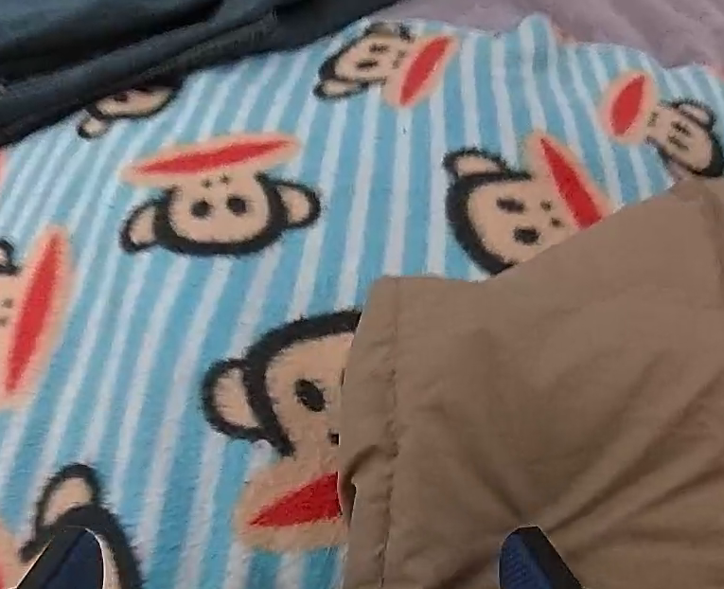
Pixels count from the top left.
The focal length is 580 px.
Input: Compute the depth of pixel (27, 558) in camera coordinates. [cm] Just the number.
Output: 13.9
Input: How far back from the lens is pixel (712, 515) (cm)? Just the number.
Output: 10.6
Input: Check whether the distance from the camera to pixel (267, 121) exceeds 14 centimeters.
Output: Yes.
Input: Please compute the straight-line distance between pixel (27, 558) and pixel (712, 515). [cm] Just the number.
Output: 18.5
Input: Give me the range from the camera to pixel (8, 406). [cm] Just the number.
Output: 16.9
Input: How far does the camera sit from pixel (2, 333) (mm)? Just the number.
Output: 187
